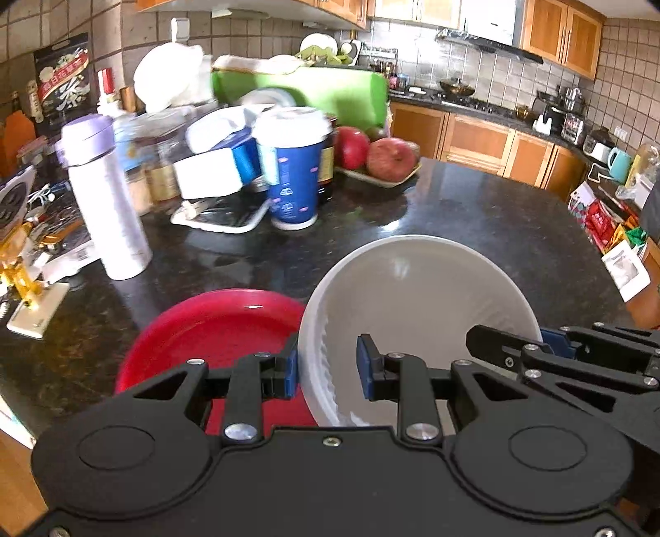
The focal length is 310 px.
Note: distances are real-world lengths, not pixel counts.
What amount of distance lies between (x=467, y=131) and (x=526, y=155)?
1.870 feet

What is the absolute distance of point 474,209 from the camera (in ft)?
1.564

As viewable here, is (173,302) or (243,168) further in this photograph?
(243,168)

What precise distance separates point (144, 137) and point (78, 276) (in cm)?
20.6

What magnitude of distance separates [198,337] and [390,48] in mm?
2967

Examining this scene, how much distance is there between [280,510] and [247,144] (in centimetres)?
39.6

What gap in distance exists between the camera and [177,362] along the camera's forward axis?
0.750 feet

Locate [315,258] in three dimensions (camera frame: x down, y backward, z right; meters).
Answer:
(-0.013, -0.358, -0.020)

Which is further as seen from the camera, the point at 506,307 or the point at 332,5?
the point at 332,5

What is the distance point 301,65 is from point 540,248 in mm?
573

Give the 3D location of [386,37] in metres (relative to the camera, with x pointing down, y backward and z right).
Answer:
(-2.145, -2.226, 0.496)

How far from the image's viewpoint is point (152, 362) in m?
0.218

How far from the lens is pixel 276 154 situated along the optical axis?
1.057 ft

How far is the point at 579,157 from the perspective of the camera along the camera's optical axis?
5.649 ft

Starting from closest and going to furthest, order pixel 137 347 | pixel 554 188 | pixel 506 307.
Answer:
pixel 506 307 < pixel 137 347 < pixel 554 188

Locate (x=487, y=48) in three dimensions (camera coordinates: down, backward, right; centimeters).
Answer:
(-193.1, -192.2, 135.4)

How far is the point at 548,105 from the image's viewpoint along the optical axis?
1.955m

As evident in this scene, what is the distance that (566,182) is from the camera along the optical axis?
6.913ft

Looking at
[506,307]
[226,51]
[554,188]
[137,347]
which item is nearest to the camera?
[506,307]

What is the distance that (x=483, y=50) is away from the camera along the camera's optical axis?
1.988 meters

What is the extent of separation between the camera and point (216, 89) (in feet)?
1.988

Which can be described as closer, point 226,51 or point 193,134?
point 193,134

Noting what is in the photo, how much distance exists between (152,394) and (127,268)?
30.4cm
